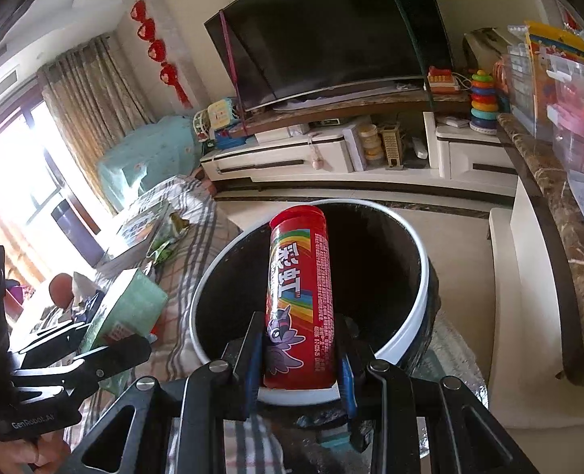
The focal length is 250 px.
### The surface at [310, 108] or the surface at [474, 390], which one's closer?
The closer one is the surface at [474, 390].

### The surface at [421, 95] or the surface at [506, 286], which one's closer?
The closer one is the surface at [506, 286].

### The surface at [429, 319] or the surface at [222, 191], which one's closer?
The closer one is the surface at [429, 319].

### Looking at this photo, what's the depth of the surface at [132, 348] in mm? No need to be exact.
The camera is 114 millimeters from the surface at [132, 348].

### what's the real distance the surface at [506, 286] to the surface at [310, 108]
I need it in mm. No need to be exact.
Best guess: 1073 millimeters.

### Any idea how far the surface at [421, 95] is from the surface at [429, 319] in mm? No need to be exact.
969 millimeters or so.

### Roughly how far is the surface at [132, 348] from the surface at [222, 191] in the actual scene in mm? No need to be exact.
Somewhere around 1793 millimeters.

